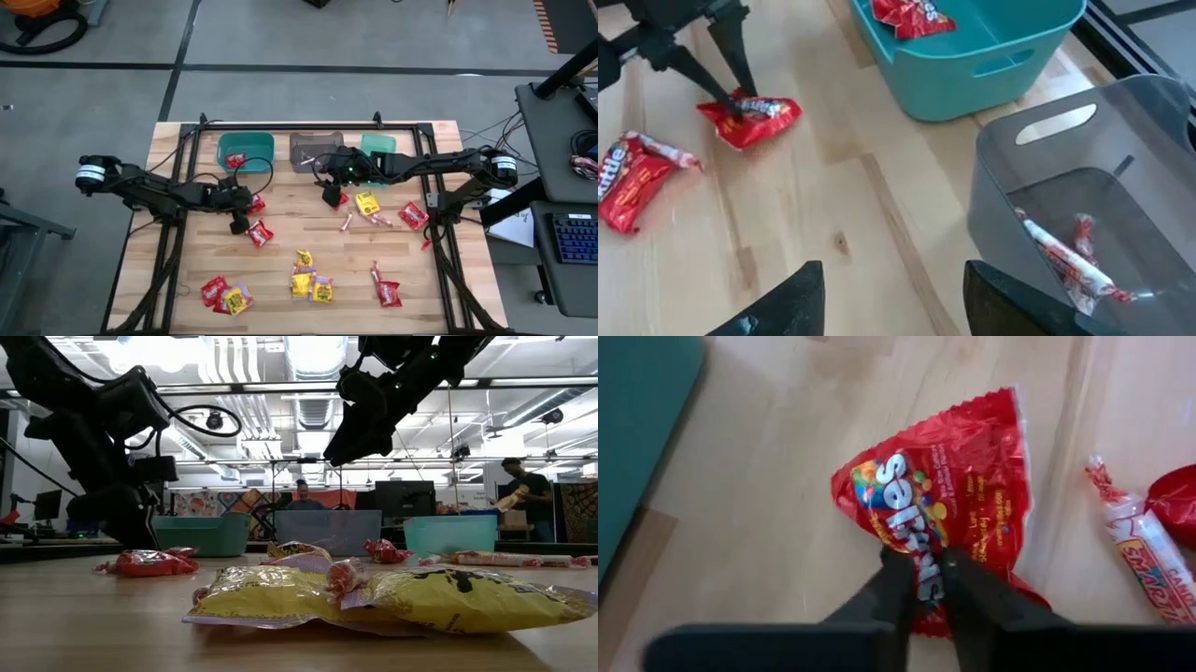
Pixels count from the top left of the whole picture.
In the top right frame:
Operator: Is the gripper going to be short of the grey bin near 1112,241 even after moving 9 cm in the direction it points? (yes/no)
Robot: Yes.
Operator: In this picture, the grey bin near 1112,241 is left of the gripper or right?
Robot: Should be right.
